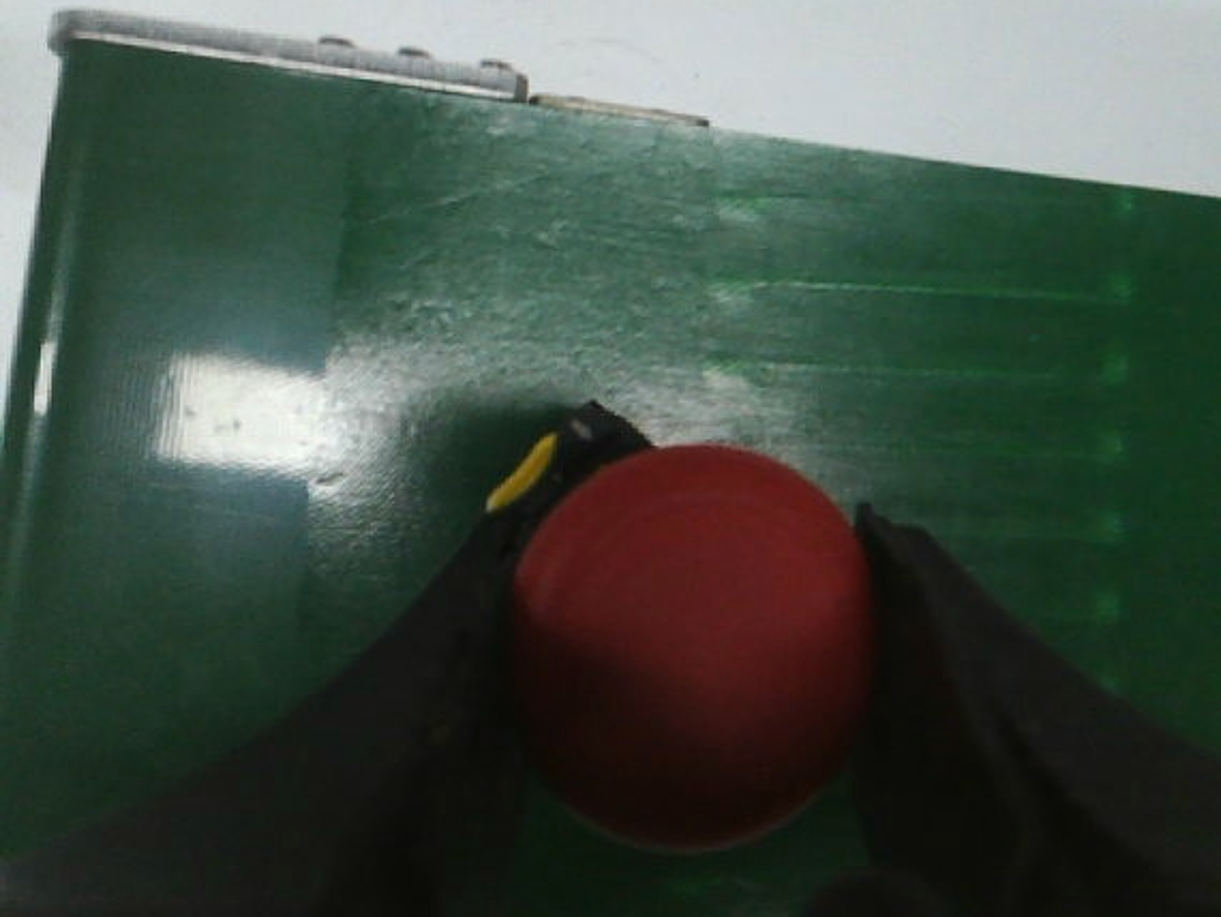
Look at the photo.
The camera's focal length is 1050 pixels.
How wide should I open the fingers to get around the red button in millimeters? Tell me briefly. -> It measures about 37mm.
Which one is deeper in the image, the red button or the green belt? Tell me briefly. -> the green belt
